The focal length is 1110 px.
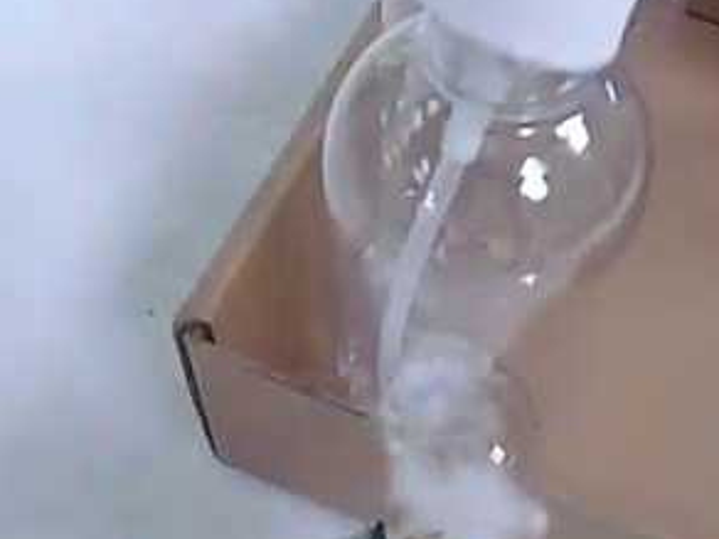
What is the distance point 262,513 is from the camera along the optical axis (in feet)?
0.68

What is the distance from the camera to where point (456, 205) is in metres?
0.14

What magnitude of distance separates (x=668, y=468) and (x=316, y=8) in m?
0.14

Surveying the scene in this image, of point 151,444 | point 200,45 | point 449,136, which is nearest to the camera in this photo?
point 449,136

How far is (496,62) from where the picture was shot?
12.1cm

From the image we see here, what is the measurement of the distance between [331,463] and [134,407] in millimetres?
51

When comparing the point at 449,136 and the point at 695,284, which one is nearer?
the point at 449,136

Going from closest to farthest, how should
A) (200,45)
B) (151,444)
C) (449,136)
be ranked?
(449,136) → (151,444) → (200,45)

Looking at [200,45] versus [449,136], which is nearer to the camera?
[449,136]

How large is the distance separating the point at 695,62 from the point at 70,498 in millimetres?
178

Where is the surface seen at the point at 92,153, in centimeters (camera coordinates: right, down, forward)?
(-5.8, -2.5, 25.4)

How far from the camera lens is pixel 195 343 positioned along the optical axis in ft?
0.57

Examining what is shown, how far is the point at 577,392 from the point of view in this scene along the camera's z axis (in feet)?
0.74

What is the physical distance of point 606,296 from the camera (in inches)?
9.33

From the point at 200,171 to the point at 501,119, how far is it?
0.440ft

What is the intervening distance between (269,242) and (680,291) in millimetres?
99

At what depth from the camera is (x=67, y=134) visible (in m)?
0.26

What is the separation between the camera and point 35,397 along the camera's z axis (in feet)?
0.73

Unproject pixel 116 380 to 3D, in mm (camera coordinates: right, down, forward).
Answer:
(-47, 22, 223)

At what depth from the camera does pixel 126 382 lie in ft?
0.73

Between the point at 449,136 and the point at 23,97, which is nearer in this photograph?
the point at 449,136

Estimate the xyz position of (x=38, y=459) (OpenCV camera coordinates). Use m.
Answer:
(-0.060, 0.036, 0.214)
